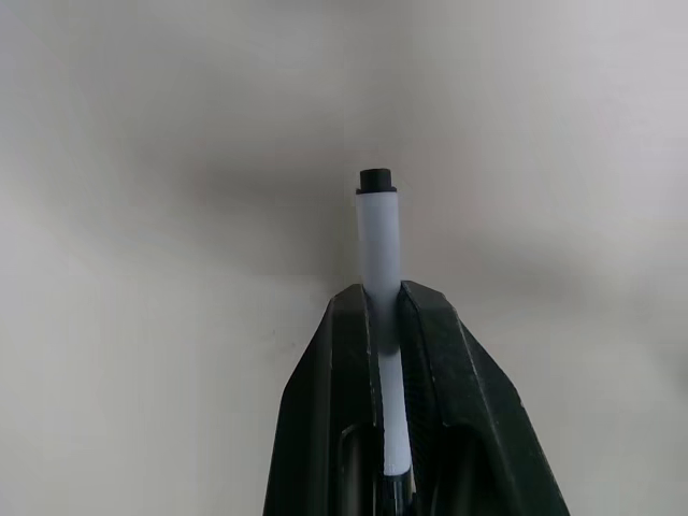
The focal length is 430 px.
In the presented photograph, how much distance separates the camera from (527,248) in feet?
0.349

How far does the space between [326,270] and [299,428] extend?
0.048 meters

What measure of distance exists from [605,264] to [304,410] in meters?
0.088

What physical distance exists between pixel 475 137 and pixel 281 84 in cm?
4.8

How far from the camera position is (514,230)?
10.5 cm

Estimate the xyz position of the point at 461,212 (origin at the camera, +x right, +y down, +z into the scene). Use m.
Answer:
(0.029, -0.012, 0.104)

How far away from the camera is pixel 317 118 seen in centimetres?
10.0

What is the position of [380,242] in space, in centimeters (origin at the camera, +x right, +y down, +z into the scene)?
(0.7, -0.4, 8.6)

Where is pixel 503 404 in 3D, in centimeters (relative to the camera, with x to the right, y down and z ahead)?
(2.3, 2.1, 6.2)

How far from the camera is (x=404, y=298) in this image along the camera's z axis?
86 mm

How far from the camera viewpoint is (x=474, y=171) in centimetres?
10.3

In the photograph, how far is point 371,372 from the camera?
0.065 meters

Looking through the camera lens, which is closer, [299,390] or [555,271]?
[299,390]

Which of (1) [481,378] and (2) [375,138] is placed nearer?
(1) [481,378]

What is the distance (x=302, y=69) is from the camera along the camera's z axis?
0.099 meters

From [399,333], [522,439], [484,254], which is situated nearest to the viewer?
[522,439]

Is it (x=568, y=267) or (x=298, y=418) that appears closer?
(x=298, y=418)

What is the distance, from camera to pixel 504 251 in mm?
106

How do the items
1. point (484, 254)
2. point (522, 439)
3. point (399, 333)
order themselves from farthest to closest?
point (484, 254) → point (399, 333) → point (522, 439)

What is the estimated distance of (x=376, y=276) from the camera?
0.088 m

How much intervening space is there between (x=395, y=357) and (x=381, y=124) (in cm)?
5.4
